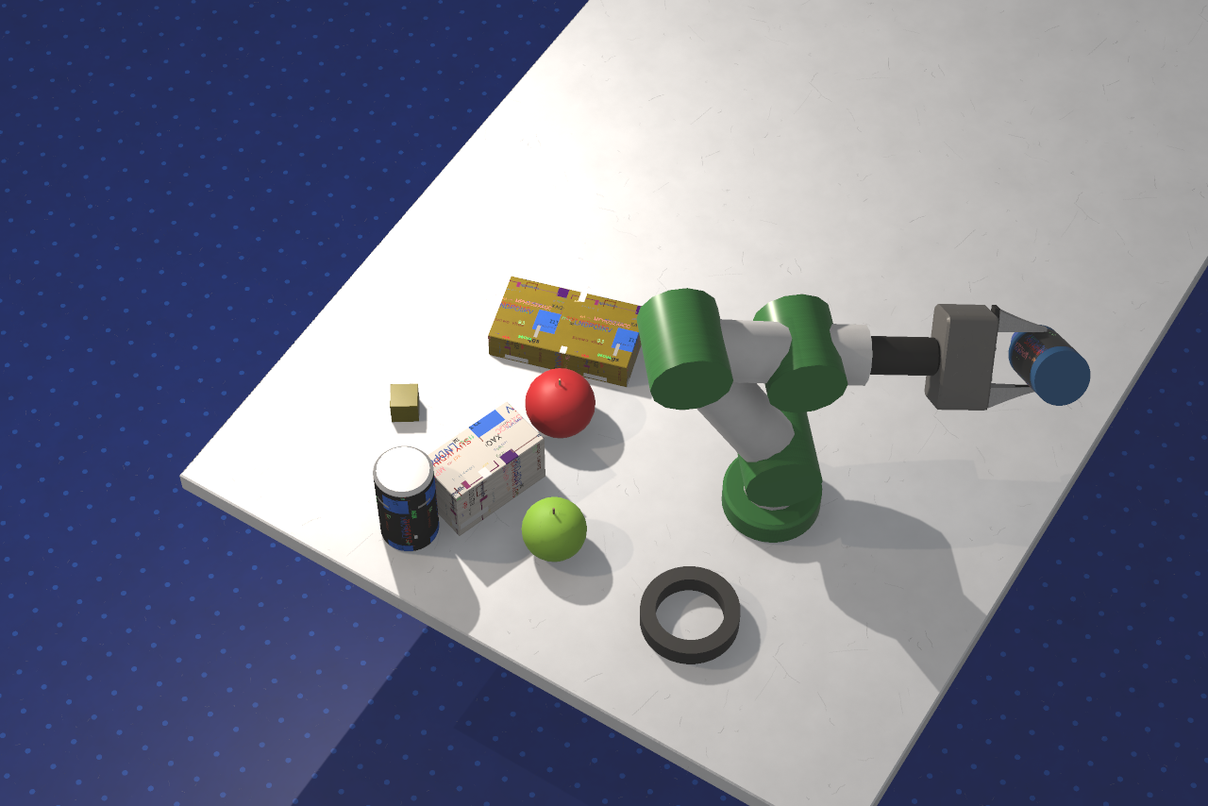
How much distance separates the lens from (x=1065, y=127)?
3.101 m

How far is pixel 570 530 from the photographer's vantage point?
2691 mm

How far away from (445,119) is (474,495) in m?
1.396

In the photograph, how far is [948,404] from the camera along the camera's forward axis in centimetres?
259.3

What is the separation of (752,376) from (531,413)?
1.174ft

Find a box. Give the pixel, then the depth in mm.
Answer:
(566, 331), 2868 mm

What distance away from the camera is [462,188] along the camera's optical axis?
9.983 feet

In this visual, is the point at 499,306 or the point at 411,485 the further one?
the point at 499,306

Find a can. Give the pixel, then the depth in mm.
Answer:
(406, 498), 2649 mm

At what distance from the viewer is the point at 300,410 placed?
2853 millimetres

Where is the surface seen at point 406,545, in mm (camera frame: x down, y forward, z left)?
(159, 2729, 220)

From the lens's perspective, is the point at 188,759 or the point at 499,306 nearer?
the point at 499,306

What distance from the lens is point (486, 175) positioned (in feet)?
10.023

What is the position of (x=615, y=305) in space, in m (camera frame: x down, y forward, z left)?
(-0.115, 2.890, -0.014)

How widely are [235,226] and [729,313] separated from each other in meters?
1.191

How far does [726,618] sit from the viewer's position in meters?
2.668

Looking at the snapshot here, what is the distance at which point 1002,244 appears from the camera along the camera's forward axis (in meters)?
2.993

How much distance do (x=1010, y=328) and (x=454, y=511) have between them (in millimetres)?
640
